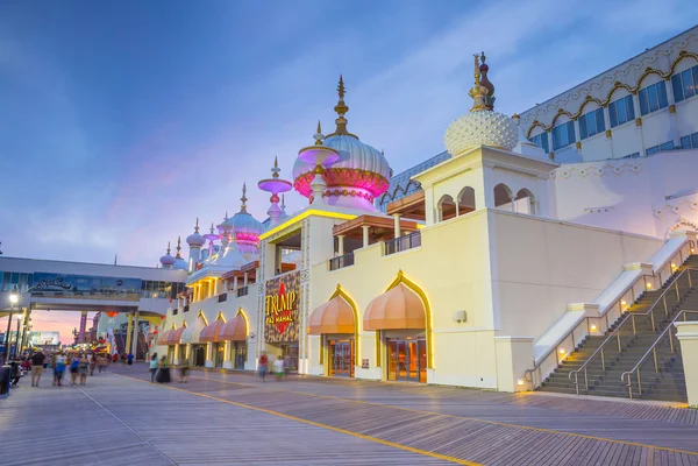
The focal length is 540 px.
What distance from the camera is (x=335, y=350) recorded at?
81.9 ft

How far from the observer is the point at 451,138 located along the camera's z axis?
65.2 ft

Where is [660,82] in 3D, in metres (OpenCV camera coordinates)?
(19.21, -9.30, 33.12)

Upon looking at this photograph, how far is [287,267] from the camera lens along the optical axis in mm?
36625

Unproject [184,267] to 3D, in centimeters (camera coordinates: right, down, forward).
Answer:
(-2091, 436, 6819)

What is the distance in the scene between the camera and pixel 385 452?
6711 mm

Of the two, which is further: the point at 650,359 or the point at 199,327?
the point at 199,327

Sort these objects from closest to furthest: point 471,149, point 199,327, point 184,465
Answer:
1. point 184,465
2. point 471,149
3. point 199,327

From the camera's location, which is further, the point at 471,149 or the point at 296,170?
the point at 296,170

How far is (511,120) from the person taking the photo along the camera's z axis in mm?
19797

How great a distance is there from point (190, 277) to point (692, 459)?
148 feet

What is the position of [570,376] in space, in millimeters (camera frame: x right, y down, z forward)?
(6029, 3909, 14602)

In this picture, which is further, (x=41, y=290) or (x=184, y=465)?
(x=41, y=290)

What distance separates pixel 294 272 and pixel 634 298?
16134 millimetres

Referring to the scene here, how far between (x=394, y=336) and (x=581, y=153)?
24.7m

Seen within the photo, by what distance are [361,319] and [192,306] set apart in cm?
2781

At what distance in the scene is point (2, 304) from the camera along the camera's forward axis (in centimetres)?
4959

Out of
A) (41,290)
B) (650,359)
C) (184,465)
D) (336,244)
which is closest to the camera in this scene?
(184,465)

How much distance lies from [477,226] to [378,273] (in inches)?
228

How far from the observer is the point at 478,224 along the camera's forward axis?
17.1m

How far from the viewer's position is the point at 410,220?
25.8 meters

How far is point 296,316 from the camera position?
1090 inches

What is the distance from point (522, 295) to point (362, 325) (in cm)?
755
